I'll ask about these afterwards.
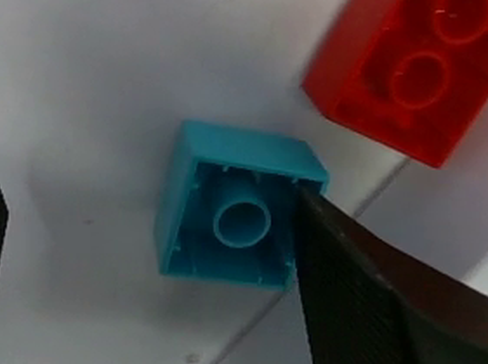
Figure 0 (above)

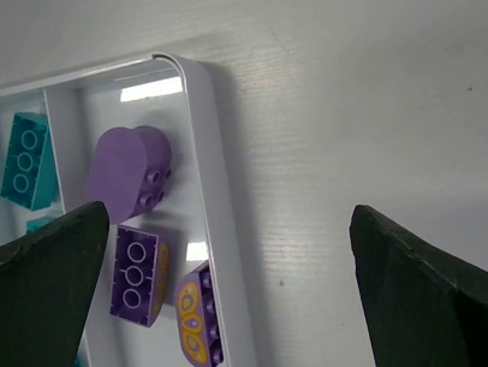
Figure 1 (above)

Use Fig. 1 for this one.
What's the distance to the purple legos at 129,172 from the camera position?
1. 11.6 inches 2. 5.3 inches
1

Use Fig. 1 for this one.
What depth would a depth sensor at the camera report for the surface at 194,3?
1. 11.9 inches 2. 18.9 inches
1

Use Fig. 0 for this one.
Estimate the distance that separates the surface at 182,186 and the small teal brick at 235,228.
0.7 inches.

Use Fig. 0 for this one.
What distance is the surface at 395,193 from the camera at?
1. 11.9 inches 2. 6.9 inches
2

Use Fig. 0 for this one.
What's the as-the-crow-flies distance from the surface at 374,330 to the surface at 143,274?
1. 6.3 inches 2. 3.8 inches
2

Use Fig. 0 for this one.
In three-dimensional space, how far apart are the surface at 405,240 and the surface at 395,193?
0.6 inches.

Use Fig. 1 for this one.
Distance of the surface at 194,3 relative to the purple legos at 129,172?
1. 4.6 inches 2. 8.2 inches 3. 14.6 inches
1

